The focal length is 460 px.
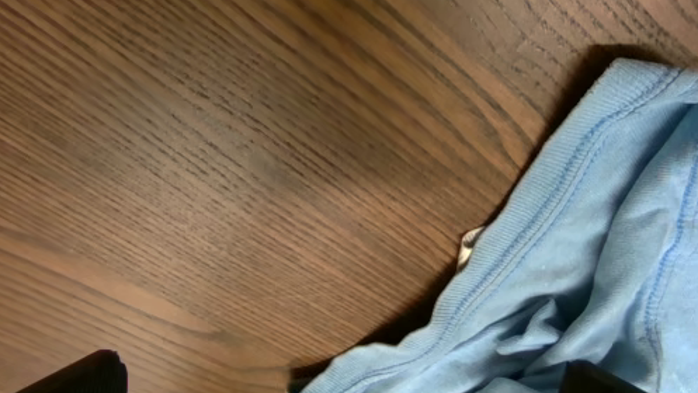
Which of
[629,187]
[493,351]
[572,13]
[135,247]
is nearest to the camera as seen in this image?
[572,13]

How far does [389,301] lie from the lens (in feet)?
0.659

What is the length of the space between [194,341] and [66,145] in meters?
0.108

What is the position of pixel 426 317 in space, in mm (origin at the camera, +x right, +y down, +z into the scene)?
(35, 55, 206)

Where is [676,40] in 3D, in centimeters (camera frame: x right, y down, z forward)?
(10.0, -4.8, 14.2)

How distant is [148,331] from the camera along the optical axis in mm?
215

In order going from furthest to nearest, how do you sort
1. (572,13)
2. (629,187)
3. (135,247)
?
(135,247) → (629,187) → (572,13)

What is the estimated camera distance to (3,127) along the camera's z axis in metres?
0.161

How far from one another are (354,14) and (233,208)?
0.084 metres

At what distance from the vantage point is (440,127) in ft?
0.520

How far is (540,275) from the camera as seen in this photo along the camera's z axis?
0.190 metres

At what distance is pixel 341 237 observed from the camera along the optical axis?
18.4 cm

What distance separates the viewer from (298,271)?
0.193 m

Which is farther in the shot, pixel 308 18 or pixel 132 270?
pixel 132 270

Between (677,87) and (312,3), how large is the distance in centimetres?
11.7

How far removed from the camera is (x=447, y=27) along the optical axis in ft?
0.464

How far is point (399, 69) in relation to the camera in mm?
148

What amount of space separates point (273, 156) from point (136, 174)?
0.053m

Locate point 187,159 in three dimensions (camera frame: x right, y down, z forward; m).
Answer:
(-0.059, -0.013, 0.166)

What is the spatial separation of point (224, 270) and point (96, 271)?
0.057 metres

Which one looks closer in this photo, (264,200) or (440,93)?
(440,93)

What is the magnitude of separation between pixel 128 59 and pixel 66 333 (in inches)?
5.78

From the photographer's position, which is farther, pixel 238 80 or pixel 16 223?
pixel 16 223
